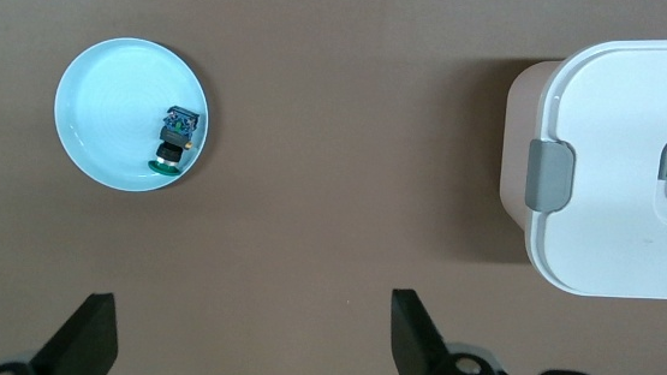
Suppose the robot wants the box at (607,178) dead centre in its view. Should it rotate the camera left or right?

right

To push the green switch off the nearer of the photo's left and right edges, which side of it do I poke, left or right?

right

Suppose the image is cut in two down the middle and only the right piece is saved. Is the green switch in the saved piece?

no

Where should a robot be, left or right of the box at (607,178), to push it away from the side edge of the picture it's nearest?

right

